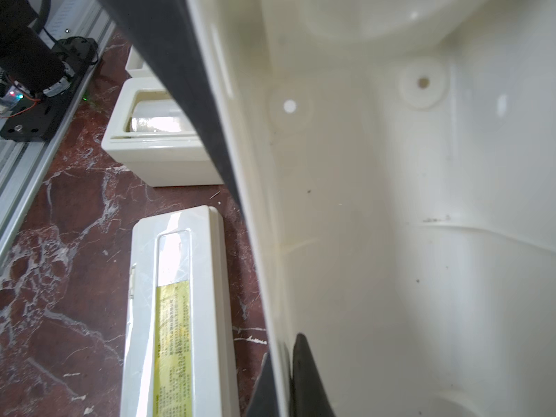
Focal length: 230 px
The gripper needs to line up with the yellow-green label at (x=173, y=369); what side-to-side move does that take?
Looks like 9.2cm left.

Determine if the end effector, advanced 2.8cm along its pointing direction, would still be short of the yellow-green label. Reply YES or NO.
YES

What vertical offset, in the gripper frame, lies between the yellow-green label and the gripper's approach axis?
10.3cm down in the tool frame.

